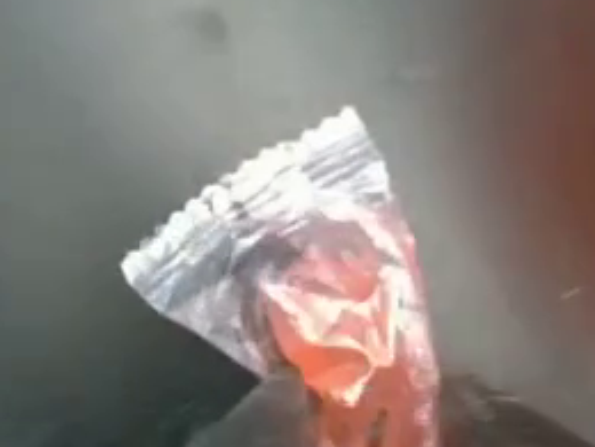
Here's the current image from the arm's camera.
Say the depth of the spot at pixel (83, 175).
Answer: Approx. 0.104 m.
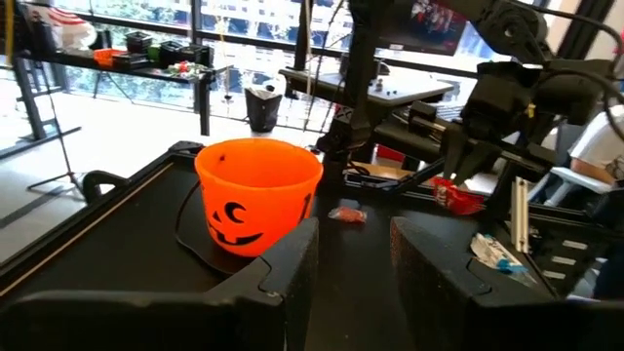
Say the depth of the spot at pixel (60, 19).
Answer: Approx. 1.912 m.
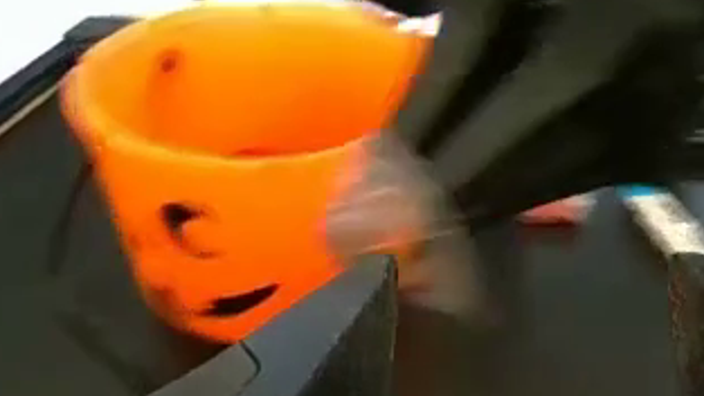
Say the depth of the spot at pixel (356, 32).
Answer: Approx. 0.418 m.
